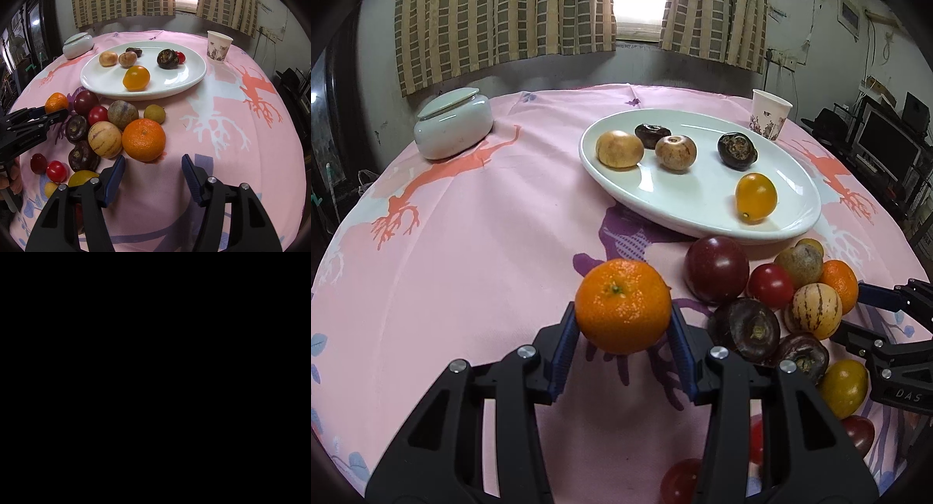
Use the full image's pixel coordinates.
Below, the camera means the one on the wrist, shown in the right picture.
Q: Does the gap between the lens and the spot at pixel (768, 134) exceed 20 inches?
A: No
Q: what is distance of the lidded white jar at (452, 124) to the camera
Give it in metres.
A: Roughly 0.236 metres
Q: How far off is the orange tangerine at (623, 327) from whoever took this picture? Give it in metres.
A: Roughly 0.091 metres
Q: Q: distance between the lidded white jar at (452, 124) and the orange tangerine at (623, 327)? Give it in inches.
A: Roughly 13.4 inches
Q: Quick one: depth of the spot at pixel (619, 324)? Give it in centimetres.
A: Roughly 9.1 centimetres
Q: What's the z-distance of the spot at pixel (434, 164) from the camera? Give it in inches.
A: Roughly 10.0 inches
